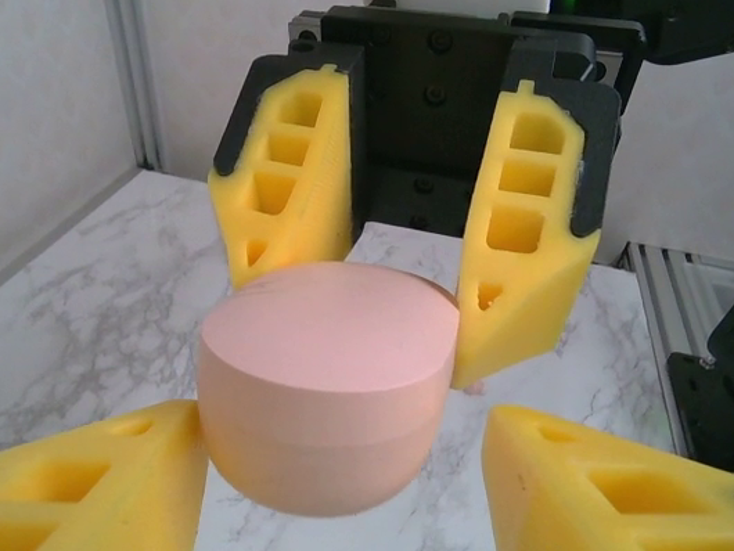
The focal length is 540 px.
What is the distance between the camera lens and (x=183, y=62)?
763 millimetres

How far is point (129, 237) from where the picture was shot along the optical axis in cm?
67.2

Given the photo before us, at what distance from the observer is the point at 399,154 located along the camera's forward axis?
16.9 cm

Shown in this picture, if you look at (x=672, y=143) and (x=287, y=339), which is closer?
(x=287, y=339)

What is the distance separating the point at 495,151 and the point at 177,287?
548mm

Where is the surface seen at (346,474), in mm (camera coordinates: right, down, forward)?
(-3, 29, 78)

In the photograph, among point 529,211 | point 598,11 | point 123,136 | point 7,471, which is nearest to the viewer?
point 7,471

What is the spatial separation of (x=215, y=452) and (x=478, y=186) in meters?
0.073

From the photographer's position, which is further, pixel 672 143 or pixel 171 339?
pixel 672 143

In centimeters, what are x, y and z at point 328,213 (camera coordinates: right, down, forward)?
(-1.0, -1.6, 14.2)

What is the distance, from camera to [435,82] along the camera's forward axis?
0.147 meters

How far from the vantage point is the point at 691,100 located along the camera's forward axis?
638 mm

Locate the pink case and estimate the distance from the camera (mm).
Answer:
(330,391), 72 mm

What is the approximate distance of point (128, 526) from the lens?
6.1 cm

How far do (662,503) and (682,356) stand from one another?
59.5 cm

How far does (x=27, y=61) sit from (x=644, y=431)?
2.476 ft

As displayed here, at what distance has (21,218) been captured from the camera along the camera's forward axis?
63.9cm

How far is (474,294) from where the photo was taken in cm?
10.6
